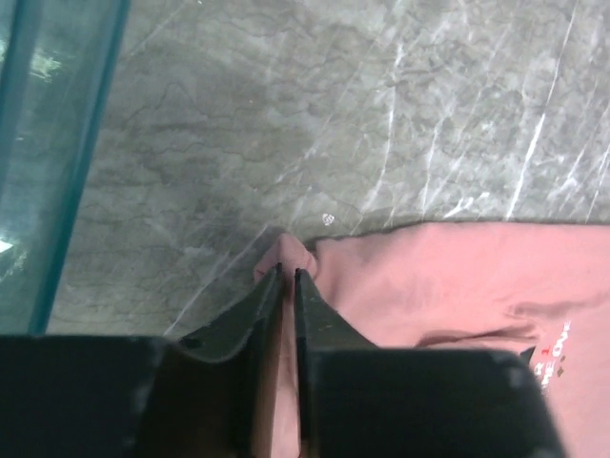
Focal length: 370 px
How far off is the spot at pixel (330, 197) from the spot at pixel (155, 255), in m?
0.087
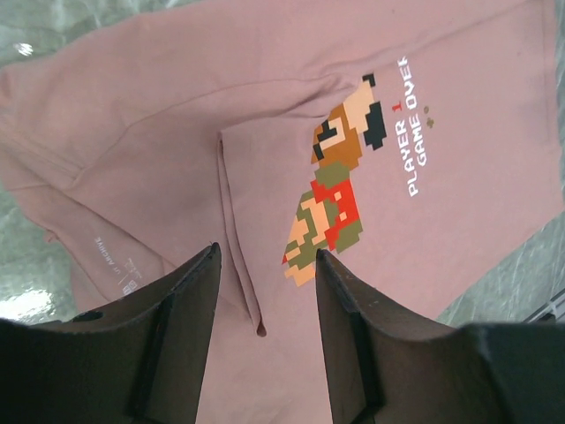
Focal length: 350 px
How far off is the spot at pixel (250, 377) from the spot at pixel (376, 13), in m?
0.329
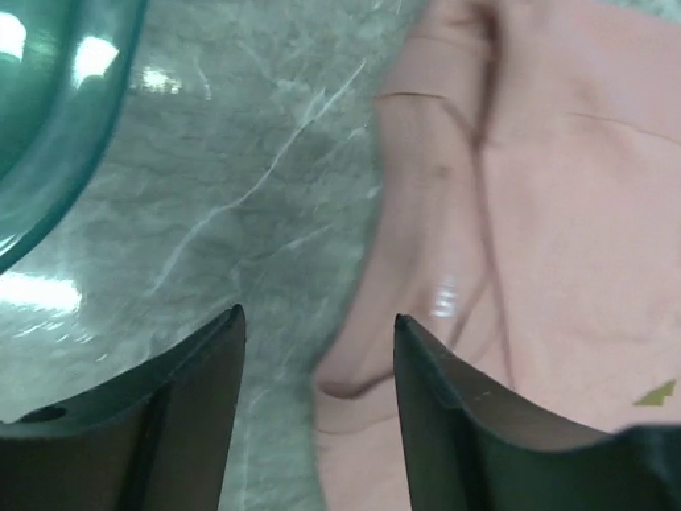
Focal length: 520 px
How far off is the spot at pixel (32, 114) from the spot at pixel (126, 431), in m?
0.157
